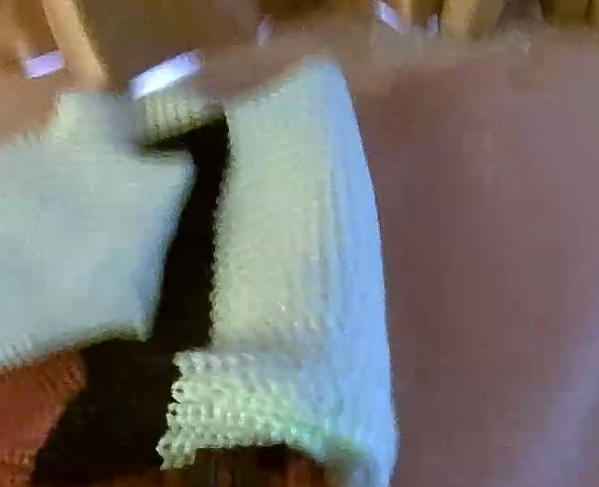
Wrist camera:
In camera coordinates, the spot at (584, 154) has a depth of 9.6 in.
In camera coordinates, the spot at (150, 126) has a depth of 9.7 in.
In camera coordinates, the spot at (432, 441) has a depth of 6.5 in.
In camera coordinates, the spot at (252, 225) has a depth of 6.8 in.
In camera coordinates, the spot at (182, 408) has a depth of 4.8 in.
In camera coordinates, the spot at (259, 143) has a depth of 7.9 in.
